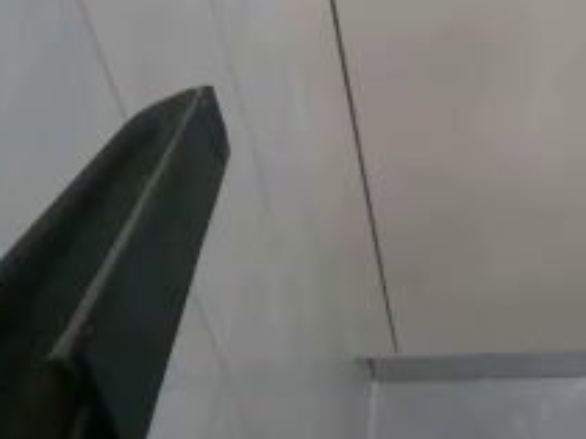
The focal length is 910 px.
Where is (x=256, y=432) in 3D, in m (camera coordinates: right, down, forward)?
(-0.016, 0.103, 0.467)

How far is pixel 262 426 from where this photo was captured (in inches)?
18.82

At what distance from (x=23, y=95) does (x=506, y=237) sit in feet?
1.439

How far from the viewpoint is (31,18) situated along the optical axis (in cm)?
25.1

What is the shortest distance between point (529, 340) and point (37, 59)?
55.0 centimetres

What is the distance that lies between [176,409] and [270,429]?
0.133 m

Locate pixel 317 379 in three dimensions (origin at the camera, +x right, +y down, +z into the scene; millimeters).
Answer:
(18, 101, 599)

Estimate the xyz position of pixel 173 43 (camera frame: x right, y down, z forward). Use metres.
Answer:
(-0.044, -0.067, 0.357)

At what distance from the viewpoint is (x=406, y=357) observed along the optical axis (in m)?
0.757

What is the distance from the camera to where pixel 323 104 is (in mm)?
568

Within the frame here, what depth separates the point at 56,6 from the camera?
264 mm

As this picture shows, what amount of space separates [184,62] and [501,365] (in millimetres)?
511

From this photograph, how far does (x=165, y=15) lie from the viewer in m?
0.350

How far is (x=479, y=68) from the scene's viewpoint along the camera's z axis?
1.708 feet

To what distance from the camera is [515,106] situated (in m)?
0.539

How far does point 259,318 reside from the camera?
47.1 centimetres

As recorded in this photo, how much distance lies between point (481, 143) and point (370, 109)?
0.243 ft

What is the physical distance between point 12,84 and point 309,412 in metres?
0.379
